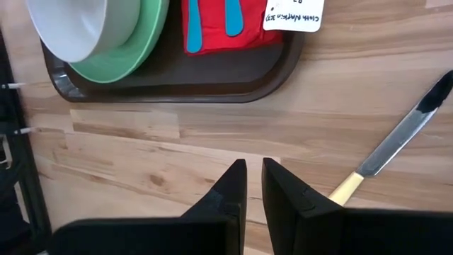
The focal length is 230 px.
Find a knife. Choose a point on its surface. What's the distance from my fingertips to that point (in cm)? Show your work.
Where the fingertips would meet: at (251, 167), depth ≈ 10.9 cm
Knife: at (393, 144), depth ≈ 20.1 cm
Ahead = object depth - fingertip depth = 20.1 - 10.9 = 9.2 cm
Right of the fingertips ≈ 13.4 cm
Down from the fingertips ≈ -0.4 cm
Total distance = √(ahead² + right² + down²) = √(9.2² + 13.4² + (-0.4)²) = 16.3 cm
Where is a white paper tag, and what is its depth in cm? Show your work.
Position in the image: (294, 14)
Edges: (265, 16), (321, 16)
Apparent size = 321 - 265 = 56 px
Real size ≈ 4.7 cm
Depth = focal length × real size / apparent size = 230 × 4.7 / 56 = 19.3 cm
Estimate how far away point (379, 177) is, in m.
0.213
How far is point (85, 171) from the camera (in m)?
0.472
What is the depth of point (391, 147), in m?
0.203
